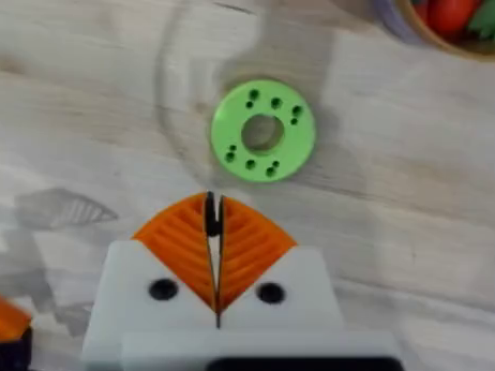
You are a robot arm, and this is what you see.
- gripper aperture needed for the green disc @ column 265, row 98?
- 3.5 inches
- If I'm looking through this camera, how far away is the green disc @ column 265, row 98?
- 12.8 inches
